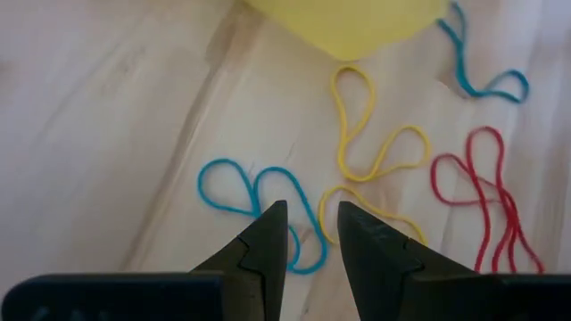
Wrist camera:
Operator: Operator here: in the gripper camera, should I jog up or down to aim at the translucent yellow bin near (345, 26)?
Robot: Up in the wrist-cam view.
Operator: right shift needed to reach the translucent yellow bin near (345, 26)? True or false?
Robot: true
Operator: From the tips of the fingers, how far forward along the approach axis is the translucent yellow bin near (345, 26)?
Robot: It's 7cm.
